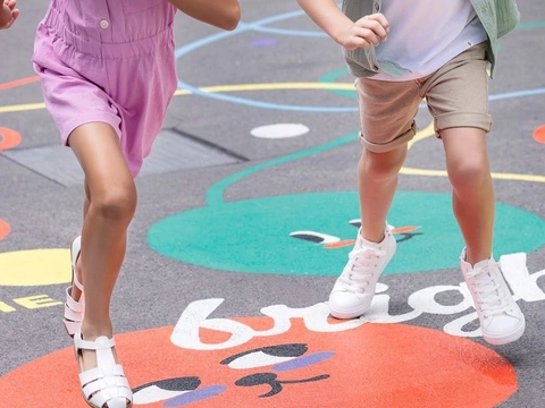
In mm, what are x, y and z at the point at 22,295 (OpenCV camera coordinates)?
(-676, 247, 4594)

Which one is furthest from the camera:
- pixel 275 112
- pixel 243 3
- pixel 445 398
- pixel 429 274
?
pixel 243 3

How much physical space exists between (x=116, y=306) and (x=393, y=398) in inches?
38.4

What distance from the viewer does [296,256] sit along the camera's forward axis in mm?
4791

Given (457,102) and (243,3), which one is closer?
(457,102)

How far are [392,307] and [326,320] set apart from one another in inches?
7.6

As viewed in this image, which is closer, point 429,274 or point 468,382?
point 468,382

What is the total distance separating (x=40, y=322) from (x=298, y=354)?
727 mm

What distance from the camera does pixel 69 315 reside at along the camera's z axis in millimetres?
3994

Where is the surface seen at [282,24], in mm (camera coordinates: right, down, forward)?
(45, -840, 7858)

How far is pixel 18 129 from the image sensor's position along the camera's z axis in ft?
20.7

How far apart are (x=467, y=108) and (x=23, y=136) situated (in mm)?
2725

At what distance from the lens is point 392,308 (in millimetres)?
4358

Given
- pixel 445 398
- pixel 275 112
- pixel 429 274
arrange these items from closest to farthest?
1. pixel 445 398
2. pixel 429 274
3. pixel 275 112

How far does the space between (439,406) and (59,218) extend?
188cm

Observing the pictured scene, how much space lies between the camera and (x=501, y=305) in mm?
3960

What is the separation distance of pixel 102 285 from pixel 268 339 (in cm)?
66

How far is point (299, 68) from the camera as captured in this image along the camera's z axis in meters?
7.06

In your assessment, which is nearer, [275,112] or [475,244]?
[475,244]

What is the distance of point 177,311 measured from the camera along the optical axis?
4402 mm

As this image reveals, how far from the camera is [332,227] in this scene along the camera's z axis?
5039 mm

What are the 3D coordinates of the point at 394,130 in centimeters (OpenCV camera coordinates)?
(30, -18, 412)

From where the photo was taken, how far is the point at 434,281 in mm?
4536
